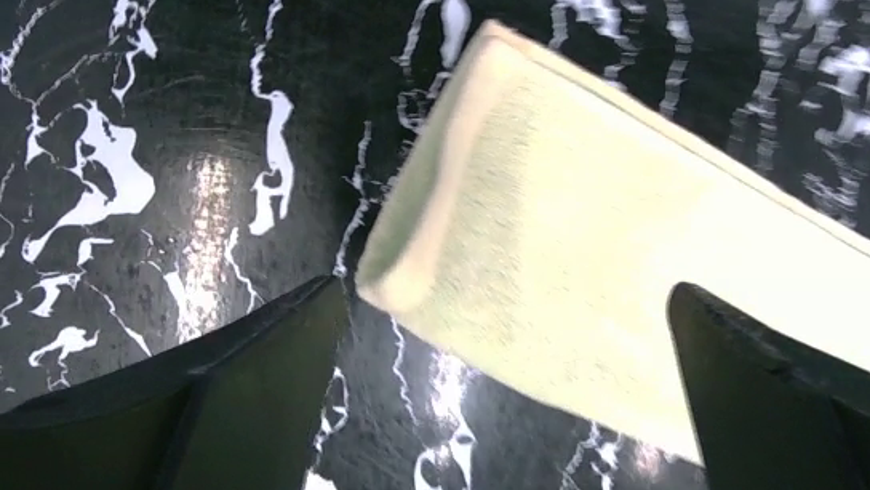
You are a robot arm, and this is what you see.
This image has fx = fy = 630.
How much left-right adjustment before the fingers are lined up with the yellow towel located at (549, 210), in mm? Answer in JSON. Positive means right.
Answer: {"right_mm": 15}
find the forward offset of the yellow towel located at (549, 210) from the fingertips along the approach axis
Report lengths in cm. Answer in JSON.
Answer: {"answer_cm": 8.3}
